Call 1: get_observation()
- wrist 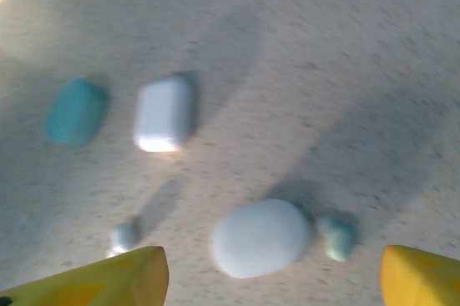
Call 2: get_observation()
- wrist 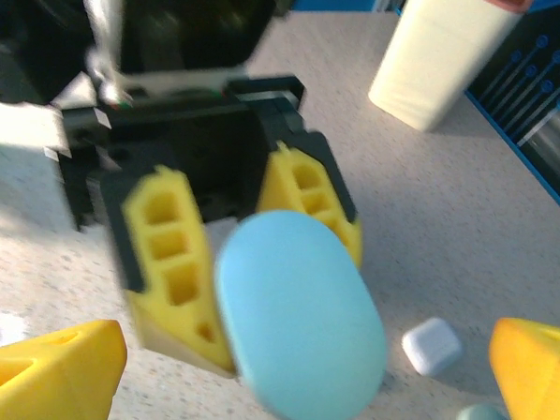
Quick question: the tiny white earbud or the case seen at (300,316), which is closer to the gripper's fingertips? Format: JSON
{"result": "case"}
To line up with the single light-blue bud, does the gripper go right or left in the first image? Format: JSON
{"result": "right"}
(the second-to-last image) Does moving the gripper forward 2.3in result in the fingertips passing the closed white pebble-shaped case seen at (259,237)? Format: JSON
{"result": false}
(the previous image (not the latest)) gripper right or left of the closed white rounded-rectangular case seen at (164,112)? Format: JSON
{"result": "right"}
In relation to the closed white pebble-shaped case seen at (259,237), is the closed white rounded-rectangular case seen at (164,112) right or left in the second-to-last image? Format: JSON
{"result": "left"}
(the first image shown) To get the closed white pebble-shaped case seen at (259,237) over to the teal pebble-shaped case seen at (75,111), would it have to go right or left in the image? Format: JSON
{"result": "left"}
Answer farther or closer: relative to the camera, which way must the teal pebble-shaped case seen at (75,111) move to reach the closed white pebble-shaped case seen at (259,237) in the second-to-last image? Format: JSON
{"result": "closer"}
